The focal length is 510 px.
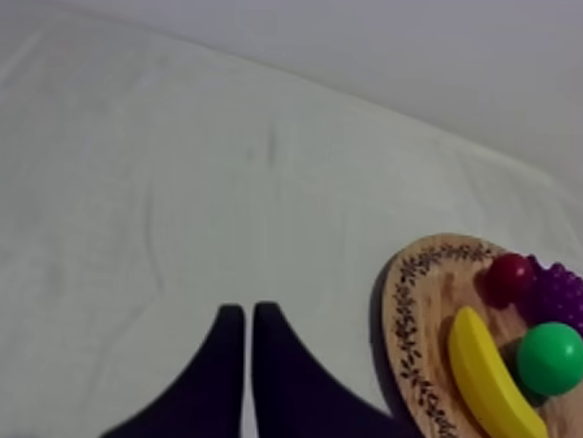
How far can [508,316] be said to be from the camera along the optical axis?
1.475ft

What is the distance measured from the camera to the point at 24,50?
51.2 centimetres

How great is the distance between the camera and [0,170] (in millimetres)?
375

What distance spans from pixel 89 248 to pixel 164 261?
2.29 inches

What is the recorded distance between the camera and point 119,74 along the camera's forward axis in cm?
53.8

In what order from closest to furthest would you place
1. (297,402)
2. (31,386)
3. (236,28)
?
(297,402), (31,386), (236,28)

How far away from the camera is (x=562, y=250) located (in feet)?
2.01

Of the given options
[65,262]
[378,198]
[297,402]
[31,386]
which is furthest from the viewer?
[378,198]

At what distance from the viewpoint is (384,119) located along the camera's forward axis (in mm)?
688

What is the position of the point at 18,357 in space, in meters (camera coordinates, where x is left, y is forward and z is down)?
(0.169, 0.273, 0.088)

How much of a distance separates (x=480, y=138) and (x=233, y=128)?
423 millimetres

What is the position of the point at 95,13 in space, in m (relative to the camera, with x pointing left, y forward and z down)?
(0.271, 0.630, -0.292)

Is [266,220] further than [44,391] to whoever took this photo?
Yes

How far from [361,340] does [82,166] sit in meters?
0.28

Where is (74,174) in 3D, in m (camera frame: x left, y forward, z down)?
(0.185, 0.402, -0.039)

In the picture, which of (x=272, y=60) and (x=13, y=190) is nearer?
(x=13, y=190)

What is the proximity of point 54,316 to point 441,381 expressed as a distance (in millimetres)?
284

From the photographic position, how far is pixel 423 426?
317 mm

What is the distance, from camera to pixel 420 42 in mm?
661

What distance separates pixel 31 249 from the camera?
33.3 centimetres

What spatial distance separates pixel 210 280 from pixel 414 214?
258mm

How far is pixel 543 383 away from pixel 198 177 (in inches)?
13.78

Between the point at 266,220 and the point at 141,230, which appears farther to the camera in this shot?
the point at 266,220
